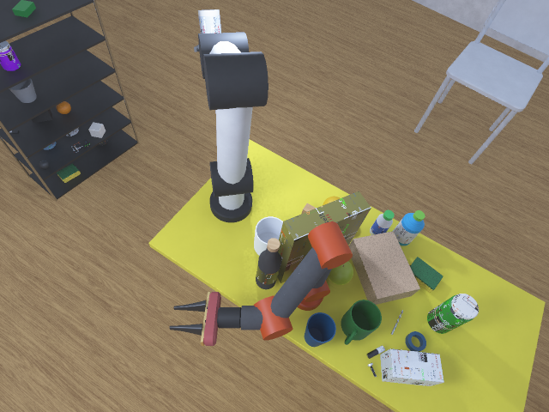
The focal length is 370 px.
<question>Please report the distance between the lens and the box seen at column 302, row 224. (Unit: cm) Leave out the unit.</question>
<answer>85.7</answer>
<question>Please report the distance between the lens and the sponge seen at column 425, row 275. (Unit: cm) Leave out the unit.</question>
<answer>108.8</answer>
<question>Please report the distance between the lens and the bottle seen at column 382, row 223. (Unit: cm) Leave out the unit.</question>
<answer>110.9</answer>
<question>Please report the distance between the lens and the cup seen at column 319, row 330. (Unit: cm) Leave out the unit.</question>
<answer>99.4</answer>
